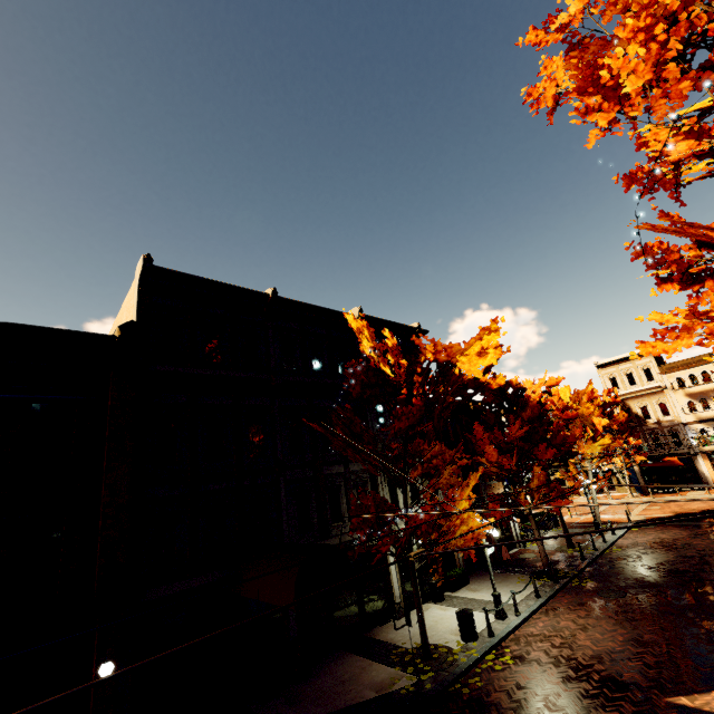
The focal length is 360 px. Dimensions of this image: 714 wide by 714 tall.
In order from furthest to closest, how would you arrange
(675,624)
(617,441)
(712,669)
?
(617,441) > (675,624) > (712,669)

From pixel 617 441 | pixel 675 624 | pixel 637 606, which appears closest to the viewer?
pixel 675 624

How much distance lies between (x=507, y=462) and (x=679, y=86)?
614 inches

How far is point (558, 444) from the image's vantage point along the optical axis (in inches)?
736

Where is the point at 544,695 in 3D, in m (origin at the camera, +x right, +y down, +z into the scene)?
(4.85, 8.74, 9.21)

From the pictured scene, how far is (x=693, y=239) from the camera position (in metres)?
8.77

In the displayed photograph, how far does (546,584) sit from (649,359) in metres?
33.0

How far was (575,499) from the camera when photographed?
40406 mm

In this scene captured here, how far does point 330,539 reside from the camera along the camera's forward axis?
14.4 m

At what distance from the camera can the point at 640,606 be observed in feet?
43.2

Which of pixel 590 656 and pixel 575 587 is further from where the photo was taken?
pixel 575 587

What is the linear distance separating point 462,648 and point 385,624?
3.95m

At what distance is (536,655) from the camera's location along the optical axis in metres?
11.1

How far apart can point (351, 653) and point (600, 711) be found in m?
7.71

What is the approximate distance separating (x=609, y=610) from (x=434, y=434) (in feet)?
31.0

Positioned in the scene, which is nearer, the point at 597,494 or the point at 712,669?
the point at 712,669

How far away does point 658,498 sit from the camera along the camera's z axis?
33.0 m

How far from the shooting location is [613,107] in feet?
21.2

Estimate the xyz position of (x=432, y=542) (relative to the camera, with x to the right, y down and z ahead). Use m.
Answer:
(3.79, 9.36, 17.98)

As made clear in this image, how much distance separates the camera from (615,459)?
35656 mm

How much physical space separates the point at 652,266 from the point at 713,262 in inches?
45.1

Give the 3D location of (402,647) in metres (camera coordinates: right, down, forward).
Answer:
(1.59, 10.26, 12.60)

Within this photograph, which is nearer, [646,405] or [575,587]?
[575,587]
